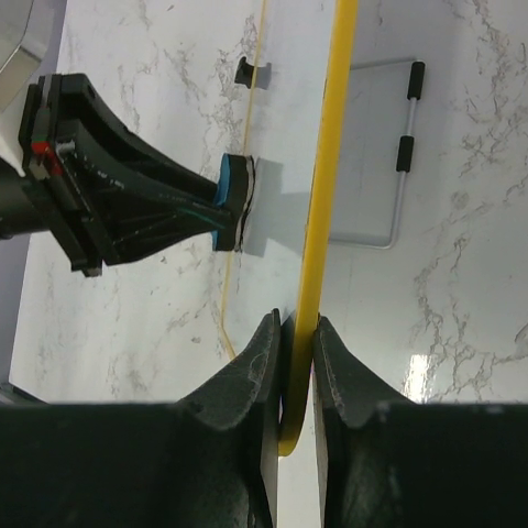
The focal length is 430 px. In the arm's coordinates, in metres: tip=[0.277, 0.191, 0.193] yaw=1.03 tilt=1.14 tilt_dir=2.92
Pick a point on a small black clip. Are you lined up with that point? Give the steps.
Small black clip: pixel (250, 72)
Where the gripper would land if it went straight down: (451, 331)
Gap right in the image ≈ -0.153 m
Gap up in the image ≈ 0.239 m
Image right, in the arm's axes = (cos(yaw), sin(yaw)) = (cos(1.03), sin(1.03)) = (0.515, 0.857)
Image up, in the arm's axes = (-sin(yaw), cos(yaw)) = (-0.857, 0.515)
Move = gap right × image right + gap up × image up = -0.153 × (0.515, 0.857) + 0.239 × (-0.857, 0.515) = (-0.284, -0.008) m
New position = tip + move = (0.277, 0.191) + (-0.284, -0.008) = (-0.007, 0.183) m
Length of the move = √((-0.284)² + (-0.008)²) = 0.284 m
Lined up (within 0.02 m)? 0.284 ≥ 0.02, so no
